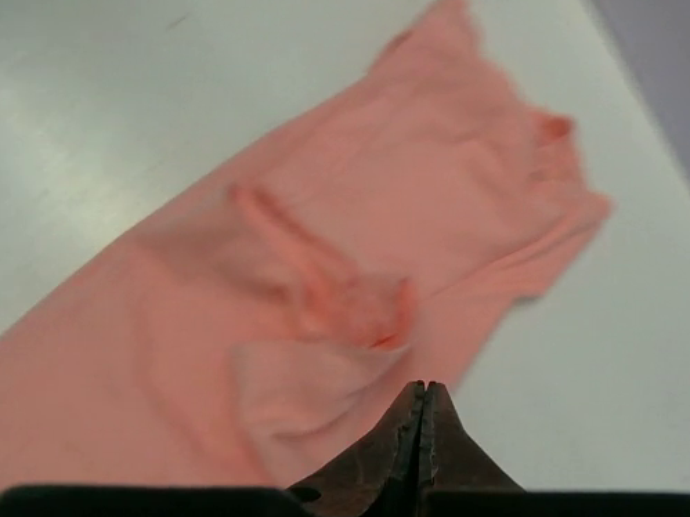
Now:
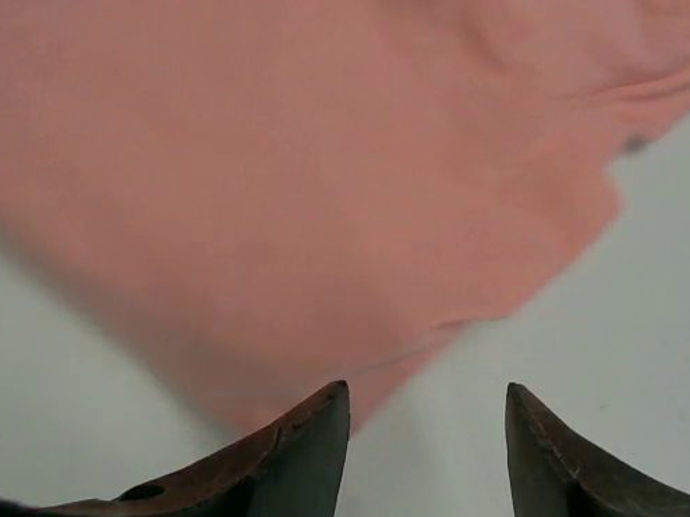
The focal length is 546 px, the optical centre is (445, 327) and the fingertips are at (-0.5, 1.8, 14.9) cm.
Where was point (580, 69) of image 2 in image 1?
[445, 265]
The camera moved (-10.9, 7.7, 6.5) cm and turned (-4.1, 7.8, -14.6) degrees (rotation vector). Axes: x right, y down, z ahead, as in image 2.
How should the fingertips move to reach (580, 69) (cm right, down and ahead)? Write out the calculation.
Match in image 1: (445, 265)
Lens distortion: small
With the camera's turn undone = (445, 265) rotated by (4.1, -7.8, 14.6) degrees = (392, 217)
Parallax in x = 392 - 580 = -188 px
Pixels from centre = 392 - 445 = -53 px
Depth = (focal length * move right - pixels from centre * move ahead) / parallax = (546 * (-10.9) - (-53) * 6.5) / (-188) = (-5951.4 - (-344.5)) / (-188) = -5606.9 / (-188) = 29.8 cm
Right of the camera = (x - centre x) * depth / focal length = (580 - 445) * 29.8 / 546 = 7.4 cm
Down from the camera = (y - centre y) * depth / focal length = (69 - 327) * 29.8 / 546 = -14.1 cm
Offset = (right, down, depth) - fingertips = (7.4, -14.1, 29.8) - (-0.5, 1.8, 14.9) = (7.9, -15.9, 14.9) cm
Between the fingers? no
